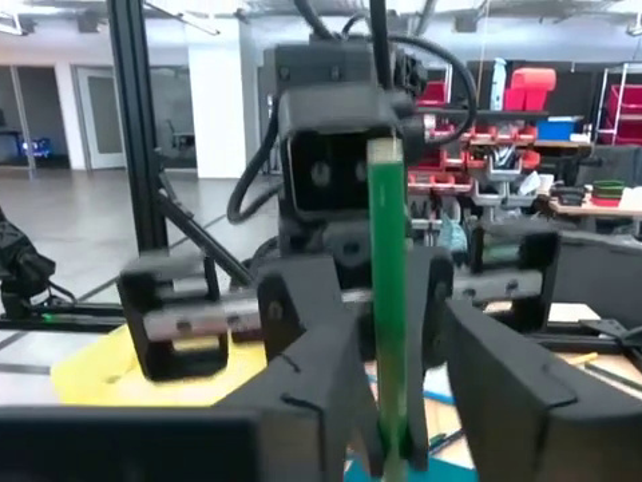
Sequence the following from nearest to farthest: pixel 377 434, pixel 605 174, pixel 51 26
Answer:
pixel 377 434 → pixel 605 174 → pixel 51 26

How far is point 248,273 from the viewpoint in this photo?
0.662m

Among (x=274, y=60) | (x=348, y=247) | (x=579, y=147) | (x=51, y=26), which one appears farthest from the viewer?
(x=51, y=26)

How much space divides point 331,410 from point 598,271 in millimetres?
2159

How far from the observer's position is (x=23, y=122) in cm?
514.8

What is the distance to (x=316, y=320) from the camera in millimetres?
148

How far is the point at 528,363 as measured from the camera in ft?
0.222

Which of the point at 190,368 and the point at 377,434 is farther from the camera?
the point at 190,368

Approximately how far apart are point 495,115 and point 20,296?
79.83 inches

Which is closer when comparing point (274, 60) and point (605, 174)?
point (274, 60)

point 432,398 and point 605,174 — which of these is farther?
point 605,174

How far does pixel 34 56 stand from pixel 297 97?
20.319 ft

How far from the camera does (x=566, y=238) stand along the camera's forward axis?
1.911 m

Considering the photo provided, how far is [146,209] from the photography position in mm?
647

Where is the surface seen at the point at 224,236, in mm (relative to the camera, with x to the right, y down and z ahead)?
(-899, -44, 4160)

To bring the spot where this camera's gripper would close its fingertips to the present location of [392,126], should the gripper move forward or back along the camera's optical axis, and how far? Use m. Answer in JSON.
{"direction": "forward", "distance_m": 0.061}

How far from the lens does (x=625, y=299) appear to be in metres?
1.767

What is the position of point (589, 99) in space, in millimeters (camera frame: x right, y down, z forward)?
(2577, -1358, 3941)

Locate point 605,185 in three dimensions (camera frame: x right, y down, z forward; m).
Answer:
(1.465, -0.287, 2.107)

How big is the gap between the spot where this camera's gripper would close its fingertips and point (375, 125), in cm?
8.7

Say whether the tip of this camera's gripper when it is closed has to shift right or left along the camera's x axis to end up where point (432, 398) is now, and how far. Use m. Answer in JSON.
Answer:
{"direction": "right", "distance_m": 0.121}

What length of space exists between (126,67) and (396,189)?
601 mm

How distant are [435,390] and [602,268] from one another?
66.67 inches

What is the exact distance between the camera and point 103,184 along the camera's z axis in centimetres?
552.9

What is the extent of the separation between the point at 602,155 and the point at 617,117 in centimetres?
91.7

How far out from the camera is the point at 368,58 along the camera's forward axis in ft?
0.726

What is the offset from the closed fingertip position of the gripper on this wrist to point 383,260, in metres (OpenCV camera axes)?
(-0.004, -0.014, -0.001)
